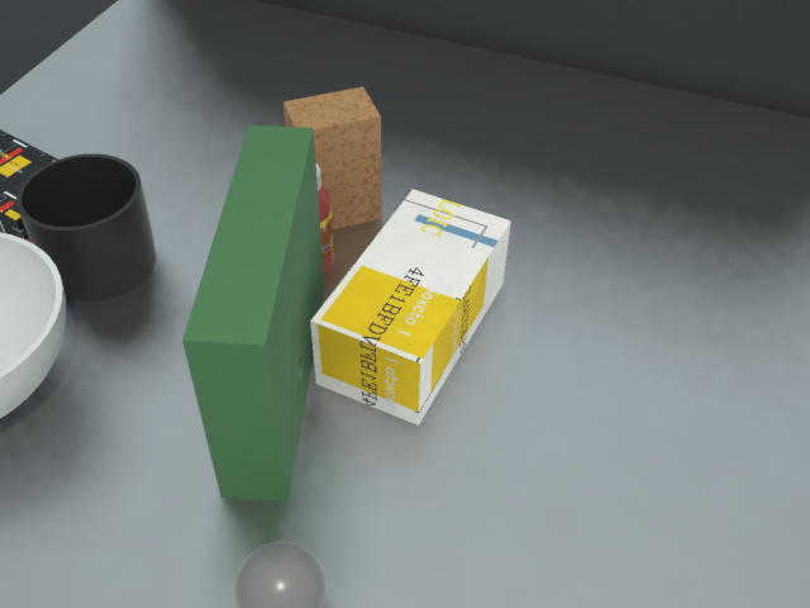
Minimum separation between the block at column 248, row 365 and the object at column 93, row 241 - 3.8 inches
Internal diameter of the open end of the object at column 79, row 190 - 3.3 inches
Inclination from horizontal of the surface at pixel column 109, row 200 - 88°
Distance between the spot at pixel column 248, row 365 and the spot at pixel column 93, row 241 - 9.6 inches
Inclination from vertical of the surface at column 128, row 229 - 1°
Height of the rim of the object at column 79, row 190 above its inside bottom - 2.7 inches
